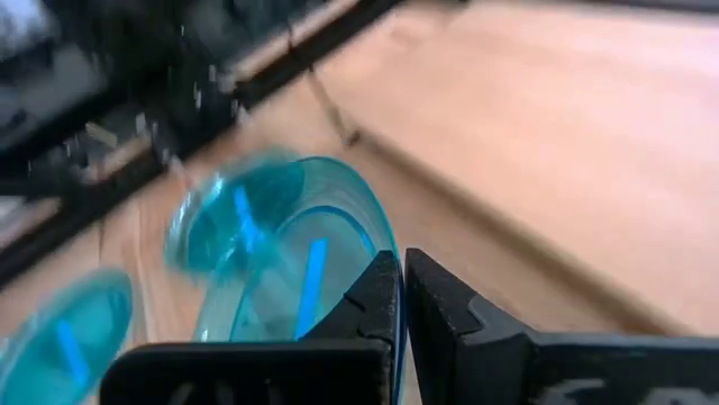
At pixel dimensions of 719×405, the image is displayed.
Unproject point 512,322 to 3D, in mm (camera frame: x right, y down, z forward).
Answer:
(26, 21, 65)

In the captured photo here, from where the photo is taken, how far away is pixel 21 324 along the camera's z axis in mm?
370

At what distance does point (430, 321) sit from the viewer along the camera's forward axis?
7.3 centimetres

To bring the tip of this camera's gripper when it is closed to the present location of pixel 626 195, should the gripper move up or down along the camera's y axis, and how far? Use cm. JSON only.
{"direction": "up", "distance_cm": 2.2}

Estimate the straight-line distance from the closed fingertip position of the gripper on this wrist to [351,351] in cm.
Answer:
7.6

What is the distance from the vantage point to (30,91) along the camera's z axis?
743 millimetres

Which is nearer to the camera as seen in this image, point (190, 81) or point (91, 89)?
point (190, 81)

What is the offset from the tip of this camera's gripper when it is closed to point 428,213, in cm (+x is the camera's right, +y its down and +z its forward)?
(3.6, -1.0, 16.6)

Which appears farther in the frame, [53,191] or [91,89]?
[91,89]

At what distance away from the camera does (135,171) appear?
463mm

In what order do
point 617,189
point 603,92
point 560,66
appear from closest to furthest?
point 617,189
point 603,92
point 560,66

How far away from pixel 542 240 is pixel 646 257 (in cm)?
4.3

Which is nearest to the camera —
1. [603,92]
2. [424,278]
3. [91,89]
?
[424,278]

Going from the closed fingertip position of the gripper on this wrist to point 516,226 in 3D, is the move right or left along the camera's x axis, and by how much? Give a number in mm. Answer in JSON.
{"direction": "right", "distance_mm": 70}

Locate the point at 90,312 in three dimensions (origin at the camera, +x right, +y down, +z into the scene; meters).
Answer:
(-0.262, 0.104, 0.343)

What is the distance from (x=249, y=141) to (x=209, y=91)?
0.350 feet

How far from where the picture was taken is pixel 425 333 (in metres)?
0.077

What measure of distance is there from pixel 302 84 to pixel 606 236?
0.416m

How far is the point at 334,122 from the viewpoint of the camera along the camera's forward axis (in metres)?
0.404

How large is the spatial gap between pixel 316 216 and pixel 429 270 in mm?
234

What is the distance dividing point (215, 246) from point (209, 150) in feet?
0.588

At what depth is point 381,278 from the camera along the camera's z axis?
0.275ft

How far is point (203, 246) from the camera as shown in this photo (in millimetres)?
343

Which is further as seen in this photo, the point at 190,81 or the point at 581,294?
the point at 190,81

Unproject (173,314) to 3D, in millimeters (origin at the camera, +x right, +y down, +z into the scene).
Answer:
(-161, 94, 302)

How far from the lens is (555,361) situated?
3.5cm

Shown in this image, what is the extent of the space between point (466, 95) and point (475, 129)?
0.043m
